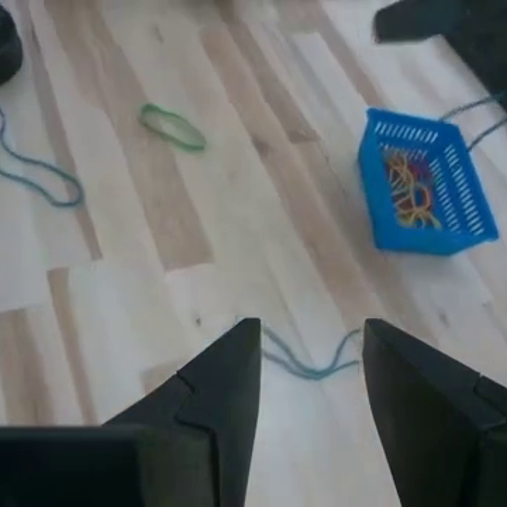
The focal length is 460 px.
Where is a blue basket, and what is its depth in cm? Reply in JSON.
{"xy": [427, 140], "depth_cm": 51.2}
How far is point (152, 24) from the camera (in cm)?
54.0
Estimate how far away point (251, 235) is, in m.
0.425
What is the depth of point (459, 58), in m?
0.695
